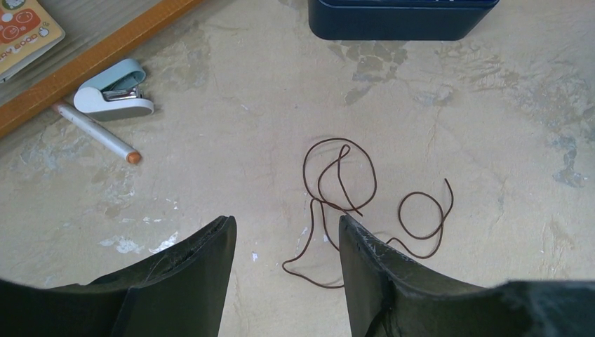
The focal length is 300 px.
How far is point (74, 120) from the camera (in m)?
0.292
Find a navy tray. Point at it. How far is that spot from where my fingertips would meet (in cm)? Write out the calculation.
Where the fingertips would meet: at (286, 222), depth ≈ 14.8 cm
Navy tray: at (440, 20), depth ≈ 30.1 cm
Forward = object depth - fingertip depth = 30.1 - 14.8 = 15.3 cm
Right of the fingertips ≈ 14.8 cm
Down from the fingertips ≈ -17.6 cm
Straight-line distance = √(forward² + right² + down²) = √(15.3² + 14.8² + (-17.6)²) = 27.6 cm
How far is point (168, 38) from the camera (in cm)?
32.1
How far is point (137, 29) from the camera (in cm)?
28.6
